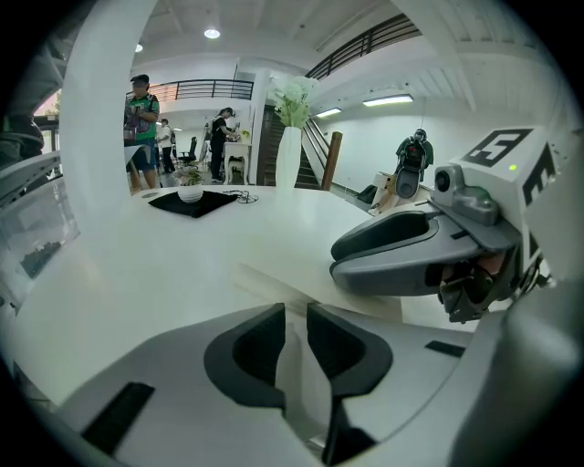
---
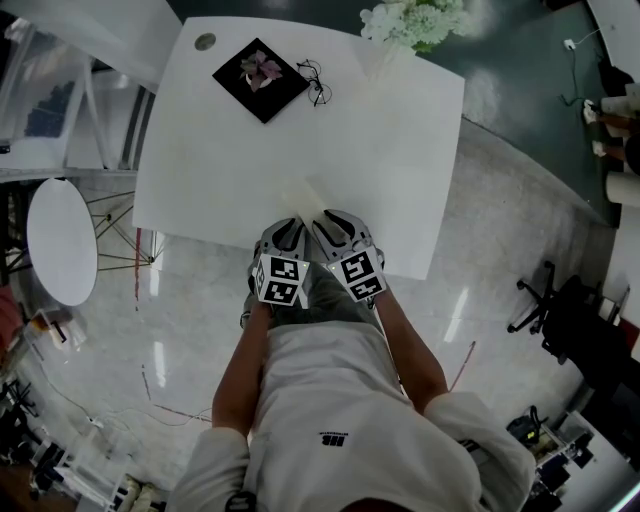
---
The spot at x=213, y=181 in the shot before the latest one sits 2.543 meters from the camera.
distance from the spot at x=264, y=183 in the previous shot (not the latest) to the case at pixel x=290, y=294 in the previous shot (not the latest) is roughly 2.464 meters
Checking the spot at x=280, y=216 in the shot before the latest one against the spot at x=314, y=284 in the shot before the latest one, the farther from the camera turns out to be the spot at x=280, y=216 in the shot before the latest one.
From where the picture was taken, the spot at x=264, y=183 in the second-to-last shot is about 2.332 meters away.
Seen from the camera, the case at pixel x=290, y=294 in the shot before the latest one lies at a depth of 0.130 meters.
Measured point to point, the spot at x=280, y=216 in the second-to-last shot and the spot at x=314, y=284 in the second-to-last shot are 0.181 meters apart.
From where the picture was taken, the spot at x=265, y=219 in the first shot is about 0.269 meters away.
